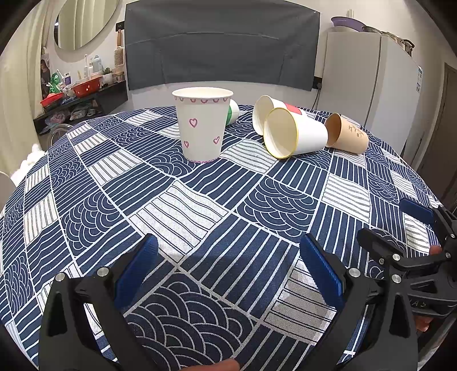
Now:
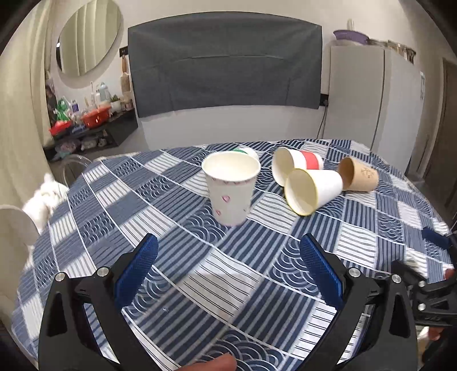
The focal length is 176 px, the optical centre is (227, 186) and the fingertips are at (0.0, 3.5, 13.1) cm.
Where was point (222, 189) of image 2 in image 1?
[189, 111]
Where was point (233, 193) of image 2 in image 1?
[201, 116]
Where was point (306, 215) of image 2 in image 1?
[285, 158]
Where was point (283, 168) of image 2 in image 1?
[262, 115]
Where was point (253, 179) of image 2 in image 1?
[222, 100]
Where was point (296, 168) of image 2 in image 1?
[276, 108]
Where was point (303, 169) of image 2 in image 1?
[283, 108]
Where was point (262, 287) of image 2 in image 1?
[228, 224]
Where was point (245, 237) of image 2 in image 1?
[214, 173]
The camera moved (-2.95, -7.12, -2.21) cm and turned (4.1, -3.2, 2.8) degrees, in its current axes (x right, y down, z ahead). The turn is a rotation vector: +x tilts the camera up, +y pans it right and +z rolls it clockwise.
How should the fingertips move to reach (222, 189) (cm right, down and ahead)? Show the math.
In image 1: (189, 111)
Lens distortion: too large to triangulate
Depth by eye: about 20.7 cm
Right of the camera = (x - centre x) * depth / focal length = (222 - 227) * 20.7 / 176 = -0.6 cm
Down from the camera = (y - centre y) * depth / focal length = (189 - 186) * 20.7 / 176 = 0.4 cm
From the fingertips = (right, down, depth) - fingertips = (-0.6, 0.4, 20.7) - (0.0, 3.5, 13.1) = (-0.6, -3.1, 7.6) cm
Between the fingers? no
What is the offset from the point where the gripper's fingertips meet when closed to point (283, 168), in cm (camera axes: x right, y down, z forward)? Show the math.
In image 1: (262, 115)
Lens distortion: small
With the camera's turn undone = (262, 115) rotated by (-4.1, 3.2, -2.8) degrees = (268, 127)
Parallax in y = 127 - 168 = -41 px
Pixels from centre = 127 - 186 = -59 px
Depth = (focal length * move down - pixels from centre * move ahead) / parallax = (176 * (-7.12) - (-59) * (-2.21)) / (-41) = (-1253.12 - 130.39) / (-41) = -1383.51 / (-41) = 33.7 cm
Right of the camera: about 11.0 cm
Down from the camera: about -3.6 cm
From the fingertips = (right, down, depth) - fingertips = (11.0, -3.6, 33.7) - (0.0, 3.5, 13.1) = (11.0, -7.1, 20.6) cm
Between the fingers? no
